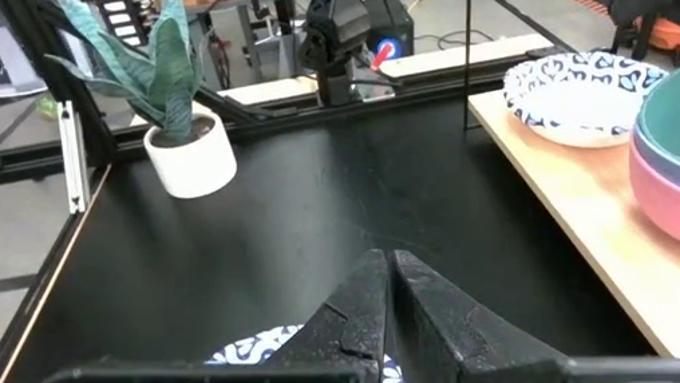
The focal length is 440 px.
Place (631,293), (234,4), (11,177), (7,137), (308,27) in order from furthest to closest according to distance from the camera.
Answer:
(7,137)
(234,4)
(11,177)
(308,27)
(631,293)

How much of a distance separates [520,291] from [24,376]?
450 mm

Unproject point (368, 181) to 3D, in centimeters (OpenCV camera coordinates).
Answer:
(3.6, -1.2, 54.0)

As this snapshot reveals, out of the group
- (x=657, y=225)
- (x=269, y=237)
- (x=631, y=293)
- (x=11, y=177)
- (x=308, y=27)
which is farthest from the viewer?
(x=11, y=177)

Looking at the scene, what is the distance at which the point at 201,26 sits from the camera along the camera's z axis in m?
1.745

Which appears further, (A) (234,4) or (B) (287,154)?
(A) (234,4)

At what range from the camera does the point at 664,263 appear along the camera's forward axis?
1.057ft

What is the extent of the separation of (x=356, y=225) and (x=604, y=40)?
9.490 ft

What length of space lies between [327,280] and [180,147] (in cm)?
25.1

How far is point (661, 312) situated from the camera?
292 millimetres

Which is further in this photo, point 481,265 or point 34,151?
point 34,151

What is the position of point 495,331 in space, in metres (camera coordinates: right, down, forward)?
(0.024, 0.021, 0.065)

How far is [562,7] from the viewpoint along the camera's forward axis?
3220mm

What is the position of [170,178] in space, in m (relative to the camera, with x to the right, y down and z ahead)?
(-0.213, -0.016, 0.559)

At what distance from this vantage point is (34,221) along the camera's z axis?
81.92 inches

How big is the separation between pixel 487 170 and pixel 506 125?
5.8 cm

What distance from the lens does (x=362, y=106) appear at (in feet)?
2.206

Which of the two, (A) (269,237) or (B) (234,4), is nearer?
(A) (269,237)

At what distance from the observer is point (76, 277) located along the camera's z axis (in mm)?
484

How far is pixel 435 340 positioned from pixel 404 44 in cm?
222.2

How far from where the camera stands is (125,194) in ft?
1.981

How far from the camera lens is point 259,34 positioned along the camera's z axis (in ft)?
9.322

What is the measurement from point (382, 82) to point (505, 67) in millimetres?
227
